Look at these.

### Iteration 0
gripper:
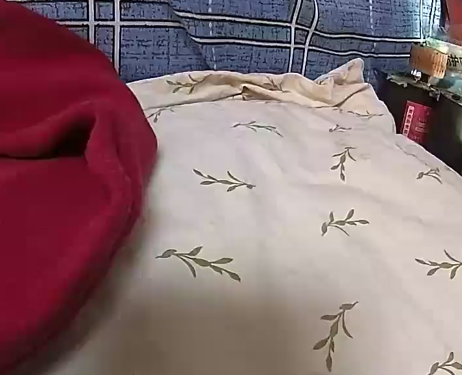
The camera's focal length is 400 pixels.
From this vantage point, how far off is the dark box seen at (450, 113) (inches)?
10.8
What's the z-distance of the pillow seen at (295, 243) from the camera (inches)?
5.9
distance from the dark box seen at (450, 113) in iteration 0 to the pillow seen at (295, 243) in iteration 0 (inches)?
8.3

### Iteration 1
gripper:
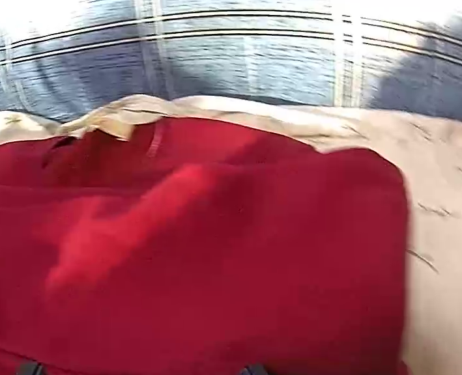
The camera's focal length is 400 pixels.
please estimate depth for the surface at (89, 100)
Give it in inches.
13.2

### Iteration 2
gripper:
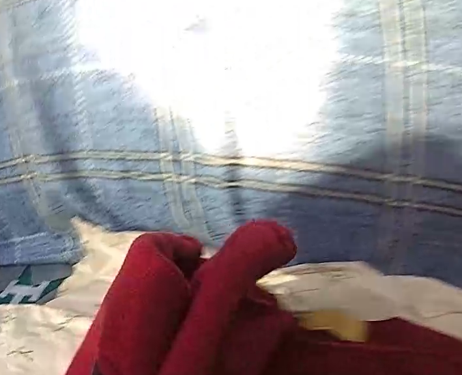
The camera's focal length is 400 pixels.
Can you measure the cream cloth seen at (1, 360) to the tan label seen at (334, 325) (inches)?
8.9
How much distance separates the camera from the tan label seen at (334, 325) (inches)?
8.5
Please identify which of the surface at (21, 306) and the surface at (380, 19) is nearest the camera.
surface at (380, 19)

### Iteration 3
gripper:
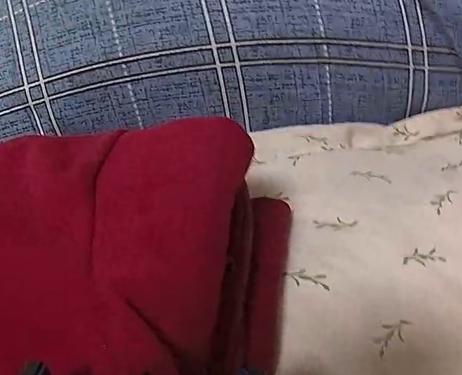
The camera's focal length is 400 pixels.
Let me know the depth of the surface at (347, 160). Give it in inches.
10.6
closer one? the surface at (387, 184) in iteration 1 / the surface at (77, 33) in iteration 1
surface at (387, 184) in iteration 1
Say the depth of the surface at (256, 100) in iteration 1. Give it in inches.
12.7
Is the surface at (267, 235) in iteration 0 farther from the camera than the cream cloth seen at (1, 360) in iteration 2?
no
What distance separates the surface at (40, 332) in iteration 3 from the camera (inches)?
5.3
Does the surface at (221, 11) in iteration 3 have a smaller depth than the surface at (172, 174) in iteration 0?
no
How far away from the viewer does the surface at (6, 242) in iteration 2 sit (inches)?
13.7
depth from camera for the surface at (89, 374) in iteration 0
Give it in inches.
3.7
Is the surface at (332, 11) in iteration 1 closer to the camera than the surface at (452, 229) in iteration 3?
no
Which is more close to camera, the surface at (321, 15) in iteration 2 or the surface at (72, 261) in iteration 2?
surface at (321, 15) in iteration 2
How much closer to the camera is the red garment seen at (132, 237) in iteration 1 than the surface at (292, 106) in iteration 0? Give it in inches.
2.7
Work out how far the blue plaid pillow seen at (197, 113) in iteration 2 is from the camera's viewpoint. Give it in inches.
9.9
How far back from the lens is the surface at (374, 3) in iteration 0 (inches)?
12.1
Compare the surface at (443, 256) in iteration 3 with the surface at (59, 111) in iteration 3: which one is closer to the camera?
surface at (443, 256) in iteration 3
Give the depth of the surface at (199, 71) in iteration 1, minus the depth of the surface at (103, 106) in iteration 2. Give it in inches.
1.9
